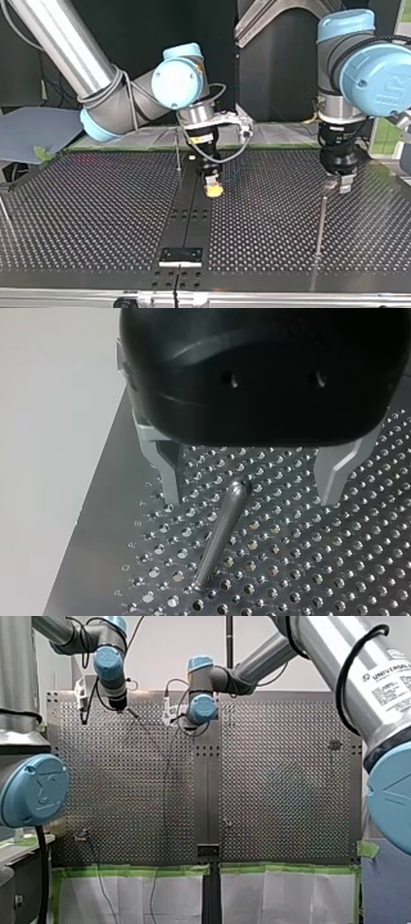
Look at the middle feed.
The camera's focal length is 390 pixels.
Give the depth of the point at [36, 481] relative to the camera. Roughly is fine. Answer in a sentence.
The point at [36, 481] is at a depth of 35 centimetres.
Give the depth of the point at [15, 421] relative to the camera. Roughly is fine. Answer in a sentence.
The point at [15, 421] is at a depth of 39 centimetres.
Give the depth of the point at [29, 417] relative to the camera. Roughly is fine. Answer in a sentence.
The point at [29, 417] is at a depth of 39 centimetres.
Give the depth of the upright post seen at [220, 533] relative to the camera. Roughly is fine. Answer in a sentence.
The upright post seen at [220, 533] is at a depth of 23 centimetres.
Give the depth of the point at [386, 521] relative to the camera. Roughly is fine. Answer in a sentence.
The point at [386, 521] is at a depth of 38 centimetres.
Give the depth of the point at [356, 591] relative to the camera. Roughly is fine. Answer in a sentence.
The point at [356, 591] is at a depth of 34 centimetres.
